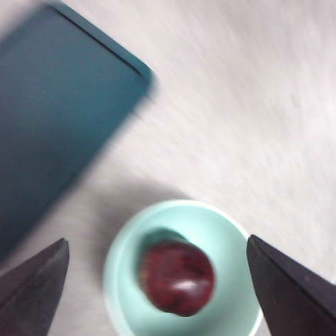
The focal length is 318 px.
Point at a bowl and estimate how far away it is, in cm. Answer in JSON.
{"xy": [227, 235], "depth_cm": 26.9}
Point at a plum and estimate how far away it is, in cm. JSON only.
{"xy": [176, 277], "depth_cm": 23.6}
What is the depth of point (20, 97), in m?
0.314
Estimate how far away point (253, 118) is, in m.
0.347
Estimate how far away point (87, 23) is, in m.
0.342
